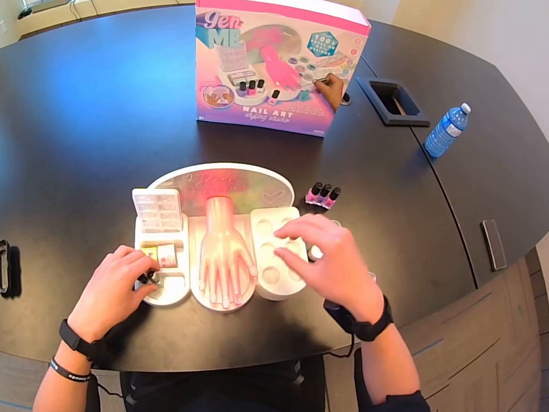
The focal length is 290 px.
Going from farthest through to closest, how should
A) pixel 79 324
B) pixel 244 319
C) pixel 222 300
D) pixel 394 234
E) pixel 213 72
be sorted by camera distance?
pixel 394 234
pixel 213 72
pixel 244 319
pixel 222 300
pixel 79 324

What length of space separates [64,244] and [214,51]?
18.43 inches

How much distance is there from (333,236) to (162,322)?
0.311m

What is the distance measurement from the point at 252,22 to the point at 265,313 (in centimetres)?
50.2

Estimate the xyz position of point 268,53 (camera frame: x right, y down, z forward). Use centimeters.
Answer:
(0.0, -27.8, 48.3)

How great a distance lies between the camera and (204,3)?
387mm

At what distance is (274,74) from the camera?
53.1cm

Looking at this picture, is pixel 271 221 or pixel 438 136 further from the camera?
pixel 438 136

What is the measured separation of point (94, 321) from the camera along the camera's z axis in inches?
11.65

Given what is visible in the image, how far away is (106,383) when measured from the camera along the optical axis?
91.4cm

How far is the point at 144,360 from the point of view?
0.392 meters

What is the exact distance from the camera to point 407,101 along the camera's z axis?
0.893 m

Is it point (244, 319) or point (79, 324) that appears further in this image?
point (244, 319)

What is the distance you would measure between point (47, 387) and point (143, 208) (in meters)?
0.324

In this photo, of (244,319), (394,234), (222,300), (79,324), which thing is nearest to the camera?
(79,324)

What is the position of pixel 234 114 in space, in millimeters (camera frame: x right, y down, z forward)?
(-84, -205, 622)

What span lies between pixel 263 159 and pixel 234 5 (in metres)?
0.331

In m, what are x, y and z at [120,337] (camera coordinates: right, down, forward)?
(-0.254, 0.235, 0.413)

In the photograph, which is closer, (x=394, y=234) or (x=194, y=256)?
(x=194, y=256)

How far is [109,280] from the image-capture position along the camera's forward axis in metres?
0.325

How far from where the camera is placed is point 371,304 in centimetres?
33.0

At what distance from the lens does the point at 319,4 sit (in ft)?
1.385

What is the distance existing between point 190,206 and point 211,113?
0.744 ft
